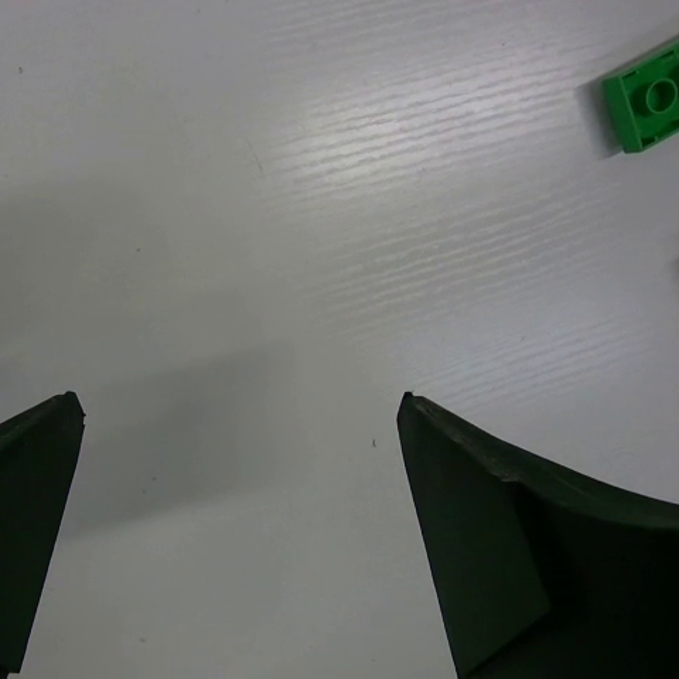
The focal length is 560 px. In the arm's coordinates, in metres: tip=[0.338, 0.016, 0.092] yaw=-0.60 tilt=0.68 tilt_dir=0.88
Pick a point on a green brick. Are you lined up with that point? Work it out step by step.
Green brick: at (658, 98)
Spot straight below the gripper: (231, 344)
Error right in the picture ≈ 0.172 m
Error up in the picture ≈ 0.097 m
Picture right, in the arm's axes = (cos(yaw), sin(yaw)) = (cos(-0.60), sin(-0.60)) = (0.825, -0.565)
Picture up, in the arm's axes = (-sin(yaw), cos(yaw)) = (0.565, 0.825)
Move = error right · picture right + error up · picture up = 0.172 · (0.825, -0.565) + 0.097 · (0.565, 0.825) = (0.197, -0.017) m
New position = tip + move = (0.338, 0.016) + (0.197, -0.017) = (0.535, -0.001) m
Length of the move = √(0.197² + (-0.017)²) = 0.198 m
Lined up (within 0.02 m)? 0.198 ≥ 0.02, so no
